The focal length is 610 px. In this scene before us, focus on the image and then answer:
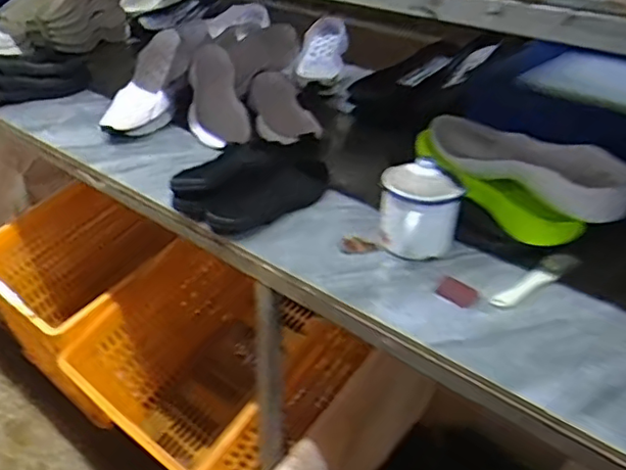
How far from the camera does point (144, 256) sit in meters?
1.994

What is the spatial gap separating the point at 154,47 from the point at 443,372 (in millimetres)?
916

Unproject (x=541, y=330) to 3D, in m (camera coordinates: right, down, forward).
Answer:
(0.270, 0.113, 0.752)

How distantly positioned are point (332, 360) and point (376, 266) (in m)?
0.549

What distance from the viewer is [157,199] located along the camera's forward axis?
99.3 centimetres

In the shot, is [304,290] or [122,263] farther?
[122,263]

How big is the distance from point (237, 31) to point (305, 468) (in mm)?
1111

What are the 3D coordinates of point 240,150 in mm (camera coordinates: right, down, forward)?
(-135, -156, 1131)

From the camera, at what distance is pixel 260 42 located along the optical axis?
140.6 centimetres

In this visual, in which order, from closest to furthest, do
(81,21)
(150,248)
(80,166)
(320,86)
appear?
(80,166) → (320,86) → (81,21) → (150,248)

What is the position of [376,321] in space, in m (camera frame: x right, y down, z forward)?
(0.077, 0.107, 0.766)

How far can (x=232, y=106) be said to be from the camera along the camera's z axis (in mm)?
1248

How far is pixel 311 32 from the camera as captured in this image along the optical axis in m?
1.527

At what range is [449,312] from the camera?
2.589 feet

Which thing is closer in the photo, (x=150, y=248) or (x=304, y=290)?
(x=304, y=290)

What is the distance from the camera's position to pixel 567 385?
685 millimetres

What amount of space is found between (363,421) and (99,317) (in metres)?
0.629

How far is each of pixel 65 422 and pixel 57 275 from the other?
0.475m

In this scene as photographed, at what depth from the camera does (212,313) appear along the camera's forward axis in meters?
1.752

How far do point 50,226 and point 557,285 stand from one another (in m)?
1.541

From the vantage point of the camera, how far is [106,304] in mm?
1365

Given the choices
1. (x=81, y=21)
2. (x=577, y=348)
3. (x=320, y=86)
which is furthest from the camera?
(x=81, y=21)
